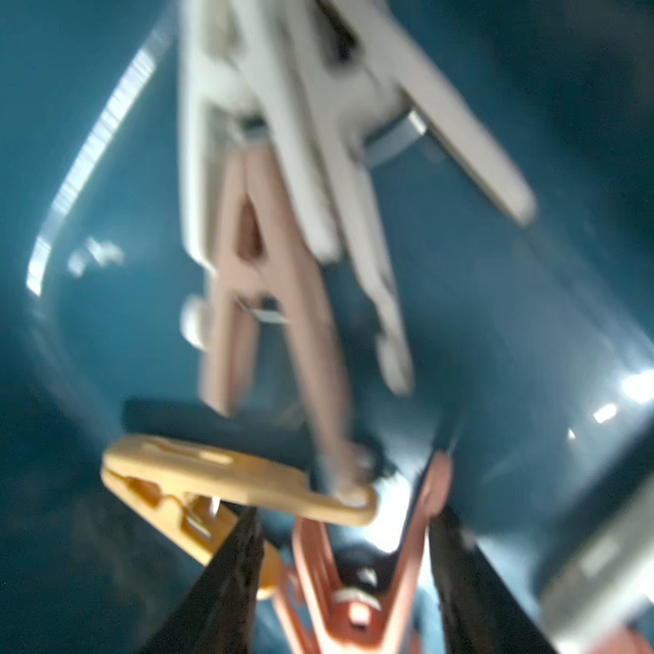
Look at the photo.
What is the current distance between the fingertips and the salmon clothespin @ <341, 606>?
About 1.8 cm.
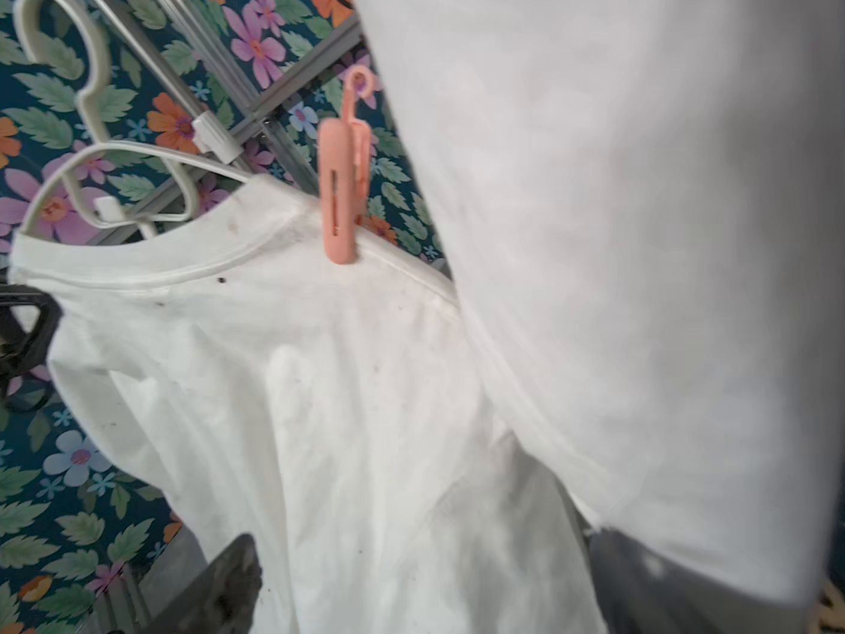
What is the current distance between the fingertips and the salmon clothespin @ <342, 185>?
About 14.3 cm.
